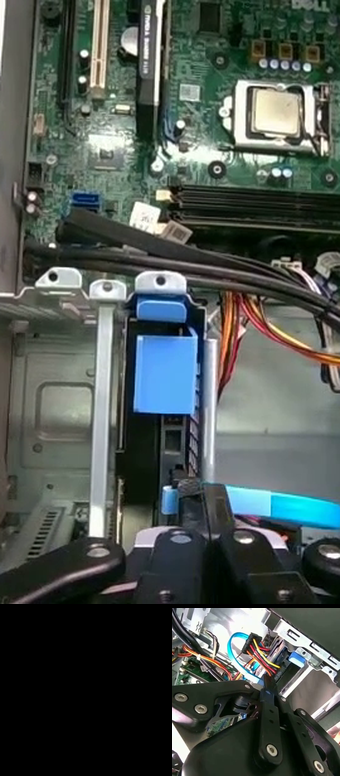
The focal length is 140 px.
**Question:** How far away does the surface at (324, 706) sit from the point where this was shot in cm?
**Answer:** 15.8 centimetres.

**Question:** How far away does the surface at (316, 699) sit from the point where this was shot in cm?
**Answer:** 21.0 centimetres.

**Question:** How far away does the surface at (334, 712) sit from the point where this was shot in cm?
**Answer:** 15.3 centimetres.

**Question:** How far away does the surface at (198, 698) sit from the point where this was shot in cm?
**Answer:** 8.0 centimetres.

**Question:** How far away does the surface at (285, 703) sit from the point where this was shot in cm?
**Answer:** 12.2 centimetres.

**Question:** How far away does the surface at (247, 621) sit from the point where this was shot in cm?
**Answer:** 27.1 centimetres.

